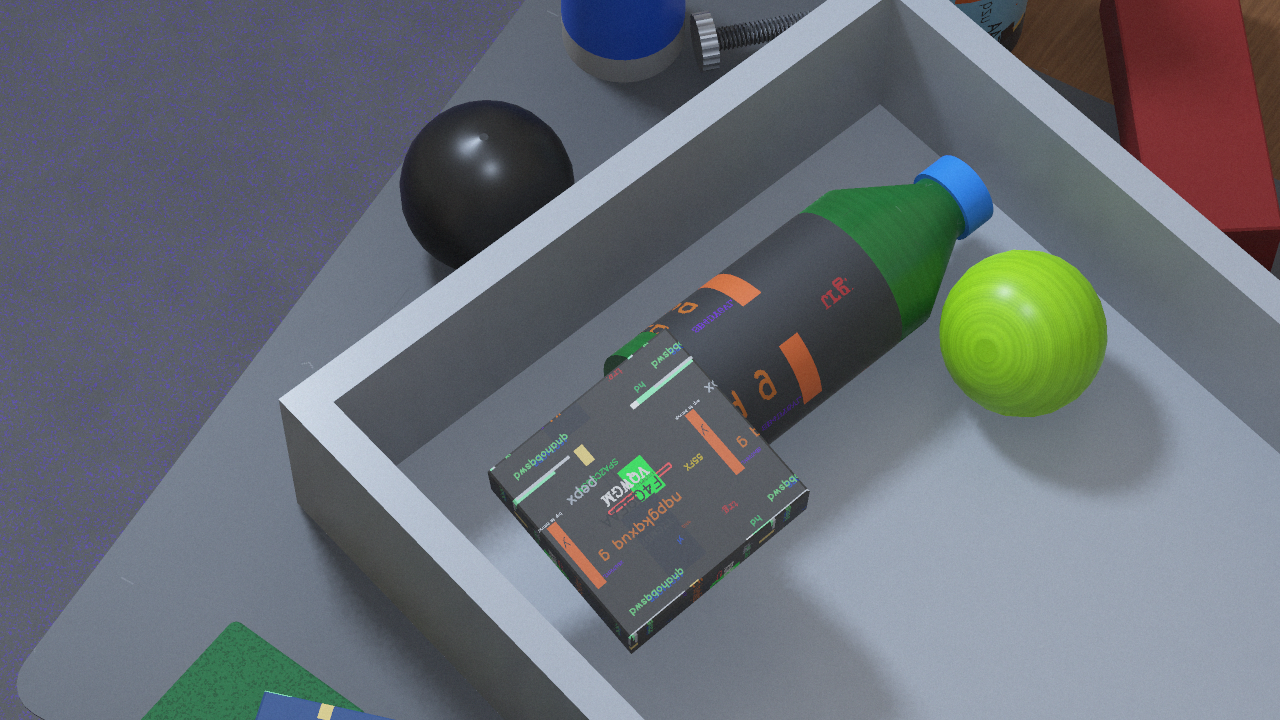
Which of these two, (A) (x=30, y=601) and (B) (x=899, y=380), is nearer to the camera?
(B) (x=899, y=380)

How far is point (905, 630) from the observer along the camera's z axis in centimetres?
119.4

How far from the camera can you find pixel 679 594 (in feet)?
3.698

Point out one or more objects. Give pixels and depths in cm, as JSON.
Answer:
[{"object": "bottle", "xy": [825, 293], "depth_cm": 120.0}, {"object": "ball", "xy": [479, 177], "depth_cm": 122.5}]

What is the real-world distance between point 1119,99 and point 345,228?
1.121m

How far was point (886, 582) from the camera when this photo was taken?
47.42 inches

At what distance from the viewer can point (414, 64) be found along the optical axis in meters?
2.430

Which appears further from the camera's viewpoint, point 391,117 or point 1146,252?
point 391,117

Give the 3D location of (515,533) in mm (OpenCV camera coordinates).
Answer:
(-46, 64, 1215)

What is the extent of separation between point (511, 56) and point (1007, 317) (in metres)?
0.254

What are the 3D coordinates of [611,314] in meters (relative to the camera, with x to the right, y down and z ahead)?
(-0.011, -0.017, 1.265)

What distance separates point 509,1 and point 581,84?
114.8cm

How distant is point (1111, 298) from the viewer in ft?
4.144

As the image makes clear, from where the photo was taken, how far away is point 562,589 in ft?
3.947

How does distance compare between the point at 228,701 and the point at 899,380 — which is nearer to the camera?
the point at 228,701

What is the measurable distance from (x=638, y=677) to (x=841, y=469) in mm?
114

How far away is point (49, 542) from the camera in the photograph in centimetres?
222.1

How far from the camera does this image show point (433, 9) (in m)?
2.457
